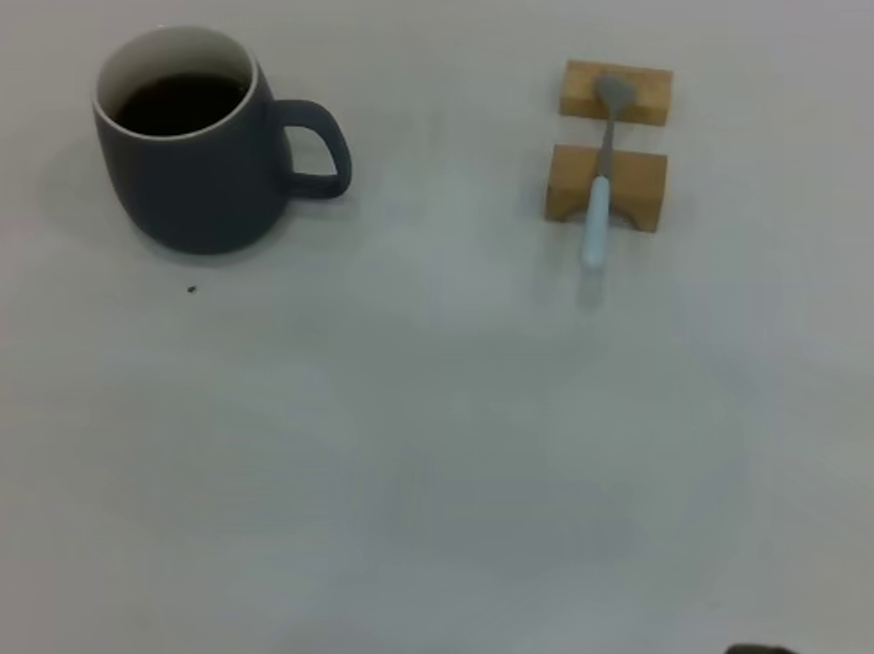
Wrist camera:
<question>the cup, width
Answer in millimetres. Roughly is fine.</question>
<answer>roughly 95mm</answer>
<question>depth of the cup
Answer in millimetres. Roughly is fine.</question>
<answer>roughly 533mm</answer>
